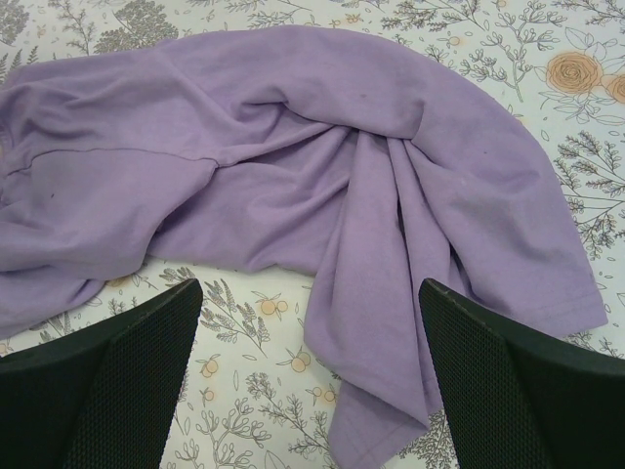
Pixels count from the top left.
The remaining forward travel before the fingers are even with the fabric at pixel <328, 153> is 17 centimetres.
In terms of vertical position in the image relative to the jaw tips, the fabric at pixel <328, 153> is further up.
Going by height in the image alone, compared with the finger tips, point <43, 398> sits lower.
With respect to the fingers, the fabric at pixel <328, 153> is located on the right.
